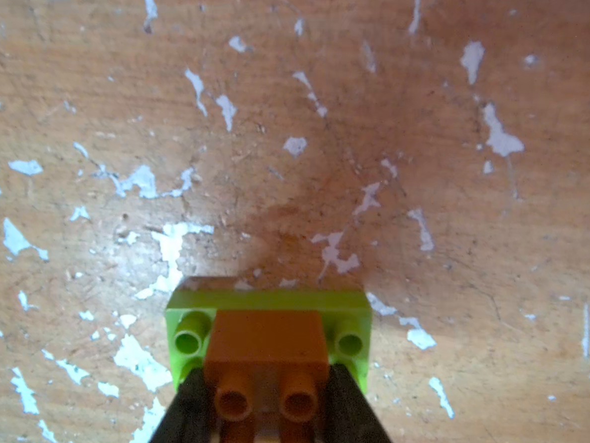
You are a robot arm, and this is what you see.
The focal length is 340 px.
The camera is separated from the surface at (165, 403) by 11.9 cm.
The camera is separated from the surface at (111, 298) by 10.2 cm.
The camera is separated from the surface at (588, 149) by 9.3 cm.
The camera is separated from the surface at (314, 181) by 9.2 cm.
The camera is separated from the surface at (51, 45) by 7.4 cm.
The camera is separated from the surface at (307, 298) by 10.2 cm.
